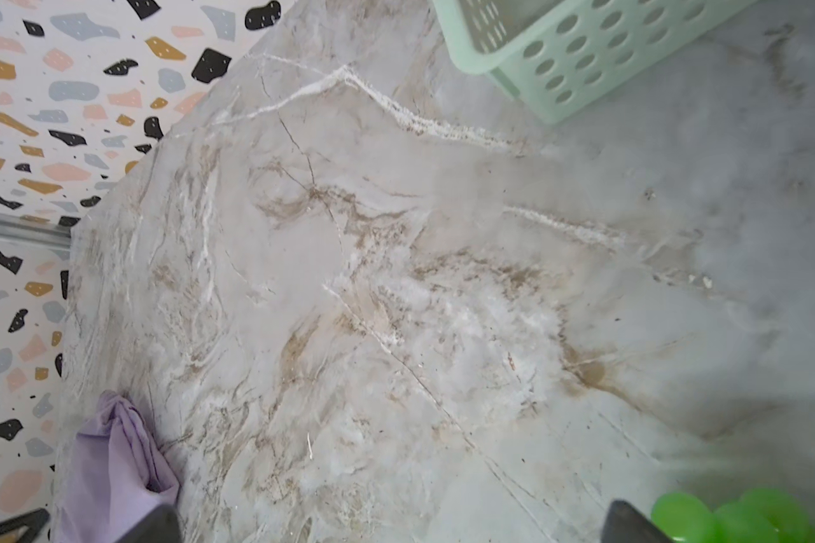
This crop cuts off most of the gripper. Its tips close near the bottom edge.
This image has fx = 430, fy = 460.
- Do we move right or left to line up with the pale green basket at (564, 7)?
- Hmm, right.
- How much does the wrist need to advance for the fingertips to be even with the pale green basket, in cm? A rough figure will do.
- 13 cm.
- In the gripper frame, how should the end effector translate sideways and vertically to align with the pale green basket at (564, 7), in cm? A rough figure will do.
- You'd move 7 cm right and 10 cm up.
